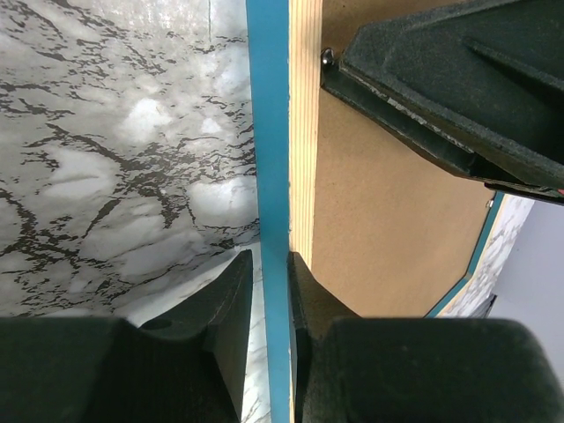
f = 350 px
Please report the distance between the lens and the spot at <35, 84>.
About 8.3cm.
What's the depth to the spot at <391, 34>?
About 10.0cm.
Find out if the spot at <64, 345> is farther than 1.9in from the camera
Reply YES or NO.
NO.
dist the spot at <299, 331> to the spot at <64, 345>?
About 4.5cm.
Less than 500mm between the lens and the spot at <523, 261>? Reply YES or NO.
NO.
